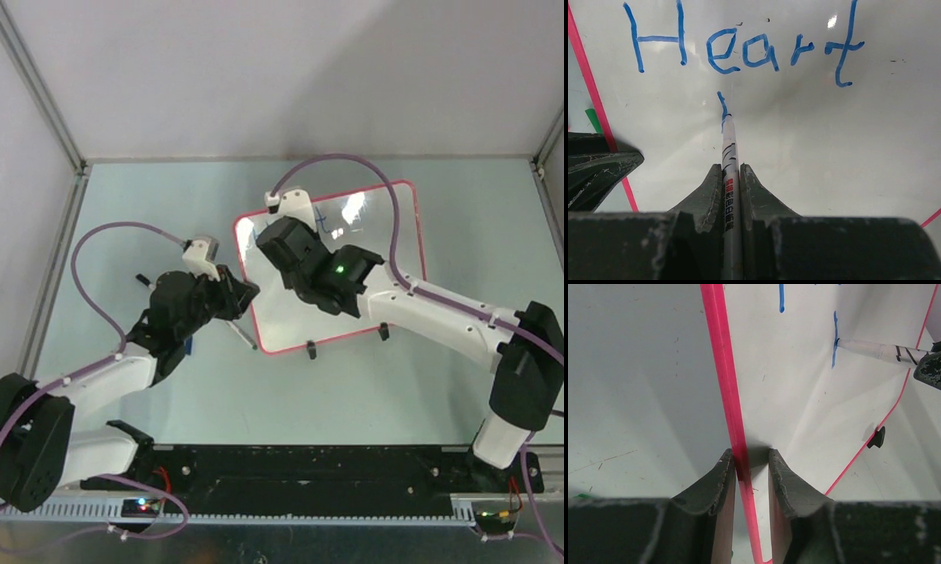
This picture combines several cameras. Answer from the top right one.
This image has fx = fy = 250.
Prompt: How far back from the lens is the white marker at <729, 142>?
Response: 15.2 cm.

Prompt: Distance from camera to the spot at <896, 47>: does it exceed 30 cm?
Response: No.

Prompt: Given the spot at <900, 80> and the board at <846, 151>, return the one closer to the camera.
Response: The spot at <900, 80>.

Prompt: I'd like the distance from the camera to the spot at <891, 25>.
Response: 15.3 cm.

